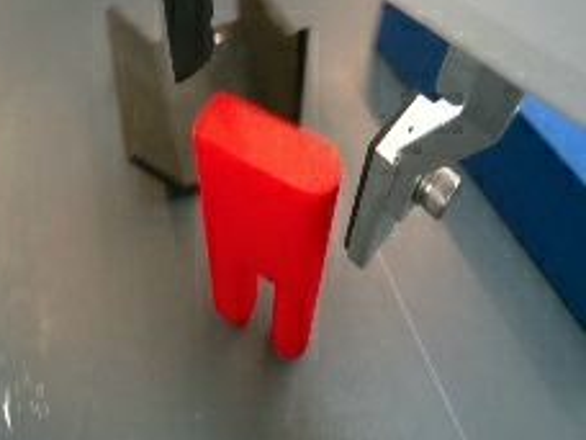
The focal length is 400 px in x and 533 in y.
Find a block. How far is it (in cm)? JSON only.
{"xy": [268, 186], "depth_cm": 13.5}
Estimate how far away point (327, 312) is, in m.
0.221
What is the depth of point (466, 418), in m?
0.194
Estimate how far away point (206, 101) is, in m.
0.288
